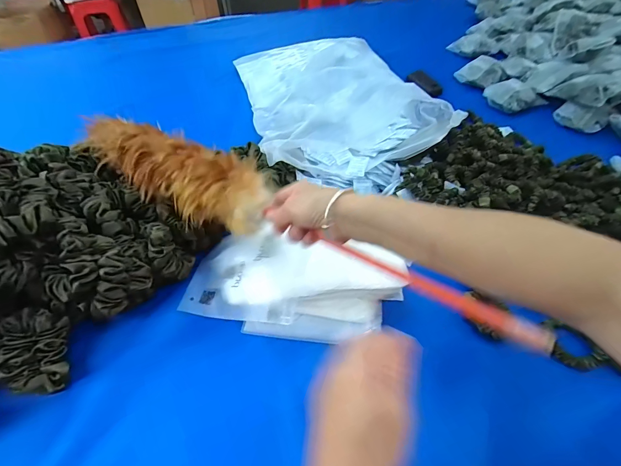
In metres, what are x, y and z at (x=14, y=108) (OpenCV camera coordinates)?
(-1.156, -0.485, 1.245)

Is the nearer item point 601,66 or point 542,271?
point 542,271

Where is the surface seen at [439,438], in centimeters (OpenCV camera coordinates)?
(15.9, 25.5, 39.6)

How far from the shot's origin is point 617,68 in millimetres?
714

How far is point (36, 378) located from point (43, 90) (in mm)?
1359

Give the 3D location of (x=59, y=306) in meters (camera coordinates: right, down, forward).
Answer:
(-0.316, 0.093, 0.402)

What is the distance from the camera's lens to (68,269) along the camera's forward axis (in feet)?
1.27

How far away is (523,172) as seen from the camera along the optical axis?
574mm

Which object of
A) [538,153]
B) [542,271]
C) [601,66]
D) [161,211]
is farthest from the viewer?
[601,66]

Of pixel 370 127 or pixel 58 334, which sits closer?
pixel 58 334

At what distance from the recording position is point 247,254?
48.0cm

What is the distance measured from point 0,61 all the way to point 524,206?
173.9 centimetres

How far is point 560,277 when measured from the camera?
0.860 ft

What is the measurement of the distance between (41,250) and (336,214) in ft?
1.18

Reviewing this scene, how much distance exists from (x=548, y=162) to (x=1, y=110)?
1781mm

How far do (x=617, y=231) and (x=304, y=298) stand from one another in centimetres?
48.4

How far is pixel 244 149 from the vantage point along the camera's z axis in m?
0.65

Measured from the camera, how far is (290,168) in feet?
1.90

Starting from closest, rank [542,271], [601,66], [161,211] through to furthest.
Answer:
[542,271] → [161,211] → [601,66]

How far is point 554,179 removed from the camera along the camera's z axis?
58.4cm

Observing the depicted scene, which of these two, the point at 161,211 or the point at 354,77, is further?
the point at 354,77

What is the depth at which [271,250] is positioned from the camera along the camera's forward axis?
0.46 meters

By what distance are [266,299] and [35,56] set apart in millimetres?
1474
